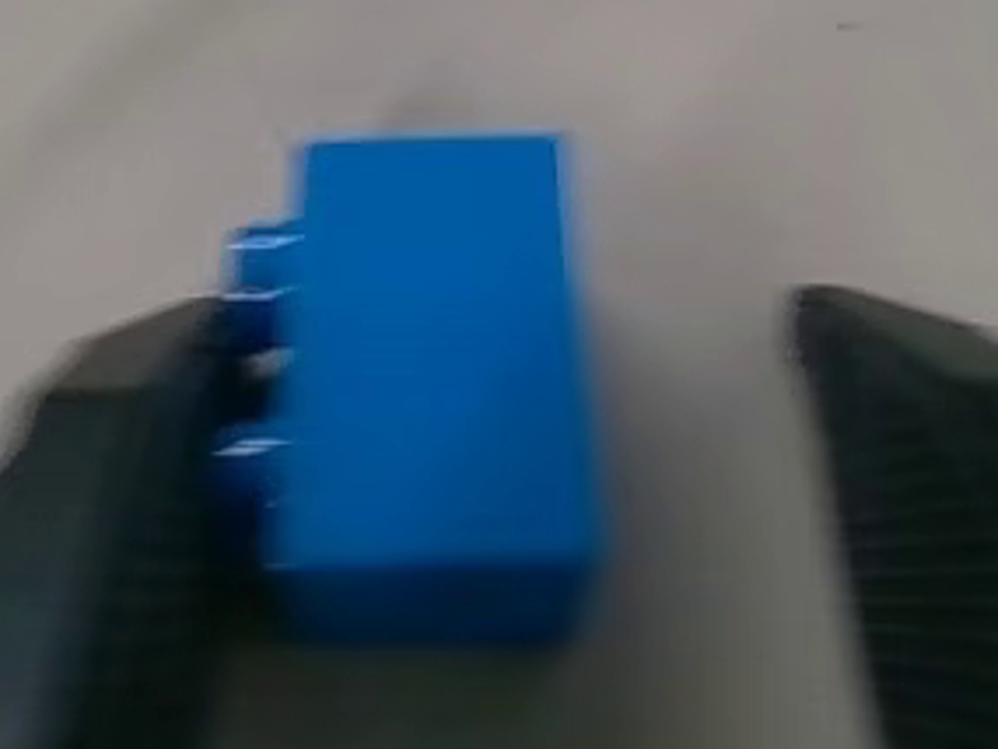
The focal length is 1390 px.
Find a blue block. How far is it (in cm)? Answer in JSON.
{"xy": [421, 386], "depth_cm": 8.8}
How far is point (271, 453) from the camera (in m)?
0.088
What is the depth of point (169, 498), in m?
0.081
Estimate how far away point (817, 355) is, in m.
0.096
